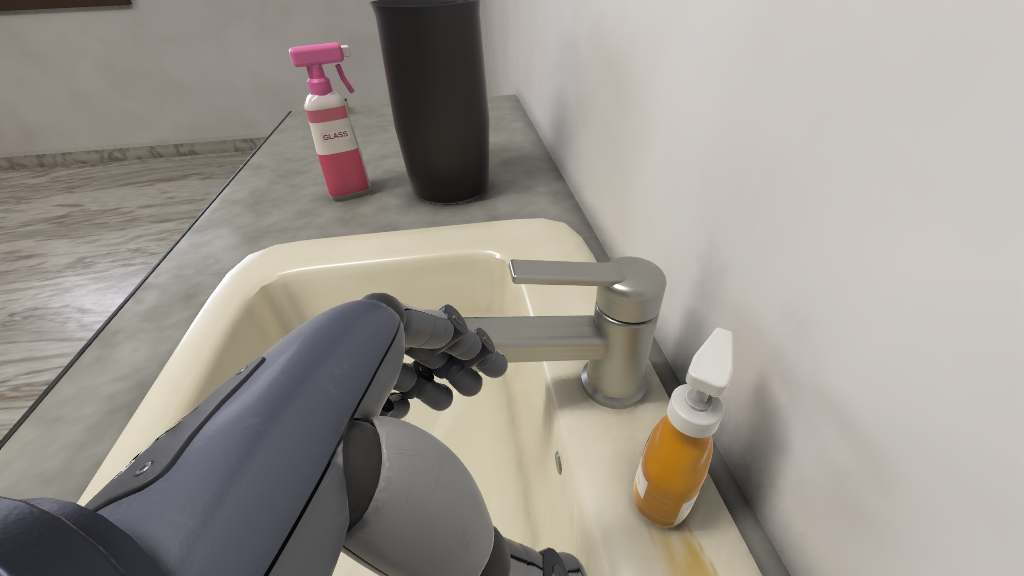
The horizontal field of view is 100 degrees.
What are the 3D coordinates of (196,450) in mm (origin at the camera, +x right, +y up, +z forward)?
(-54, -28, 74)

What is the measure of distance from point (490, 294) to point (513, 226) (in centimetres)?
11.0

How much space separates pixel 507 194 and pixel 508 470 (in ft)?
1.503

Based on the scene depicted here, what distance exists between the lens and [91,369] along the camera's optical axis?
0.460 m

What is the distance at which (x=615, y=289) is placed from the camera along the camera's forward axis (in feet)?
1.051

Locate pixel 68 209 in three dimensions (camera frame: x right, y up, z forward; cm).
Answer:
(-265.1, 46.9, 255.8)

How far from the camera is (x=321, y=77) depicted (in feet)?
2.121

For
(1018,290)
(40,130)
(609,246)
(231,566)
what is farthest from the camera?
(40,130)

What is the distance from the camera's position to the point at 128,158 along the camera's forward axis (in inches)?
123.78

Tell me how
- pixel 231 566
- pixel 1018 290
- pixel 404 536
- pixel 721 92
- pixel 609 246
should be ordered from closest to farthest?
pixel 231 566 < pixel 404 536 < pixel 1018 290 < pixel 721 92 < pixel 609 246

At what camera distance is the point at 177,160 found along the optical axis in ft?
10.249

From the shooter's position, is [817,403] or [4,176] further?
[4,176]

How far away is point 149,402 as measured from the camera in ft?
1.357

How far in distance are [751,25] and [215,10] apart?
3.534 meters

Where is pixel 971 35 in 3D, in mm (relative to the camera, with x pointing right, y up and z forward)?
(170, 93, 158)

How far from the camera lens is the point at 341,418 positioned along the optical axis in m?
0.090

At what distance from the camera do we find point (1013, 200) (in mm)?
152

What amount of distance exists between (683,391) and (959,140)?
0.576 ft

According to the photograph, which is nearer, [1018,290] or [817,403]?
[1018,290]

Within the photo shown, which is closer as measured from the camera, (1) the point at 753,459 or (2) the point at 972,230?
(2) the point at 972,230

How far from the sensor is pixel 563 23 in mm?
686

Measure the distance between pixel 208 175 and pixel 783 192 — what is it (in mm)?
3512

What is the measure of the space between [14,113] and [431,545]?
4515 mm
